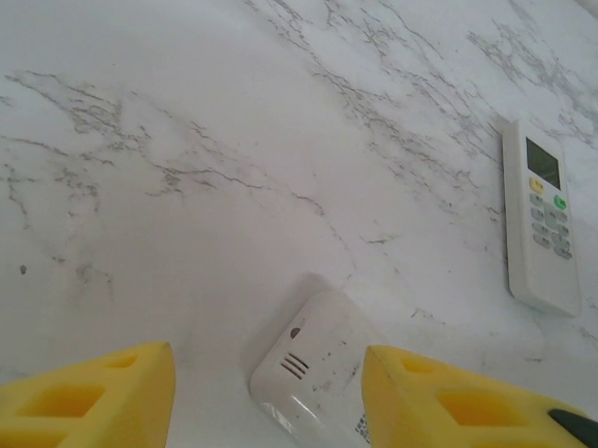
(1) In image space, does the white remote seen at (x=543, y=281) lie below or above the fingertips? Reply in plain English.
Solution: In the 2D image, the white remote seen at (x=543, y=281) is above the fingertips.
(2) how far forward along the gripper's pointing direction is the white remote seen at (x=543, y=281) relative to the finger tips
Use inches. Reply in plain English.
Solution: The approach-axis offset between the TCP and the white remote seen at (x=543, y=281) is 5 in.
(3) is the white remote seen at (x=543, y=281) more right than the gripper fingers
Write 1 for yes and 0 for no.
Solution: 1
